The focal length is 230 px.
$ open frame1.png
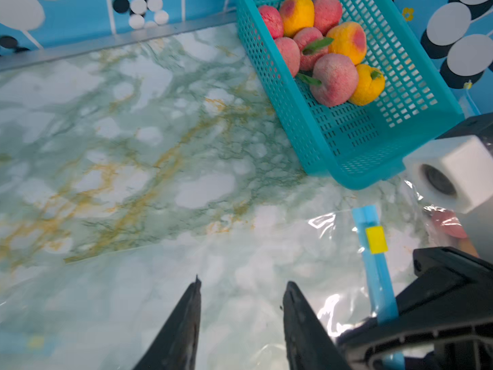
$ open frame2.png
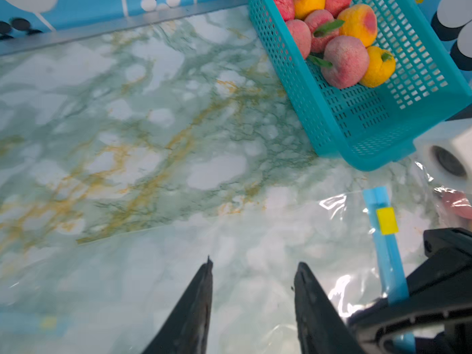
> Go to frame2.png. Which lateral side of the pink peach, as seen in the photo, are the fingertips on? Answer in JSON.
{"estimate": "left"}
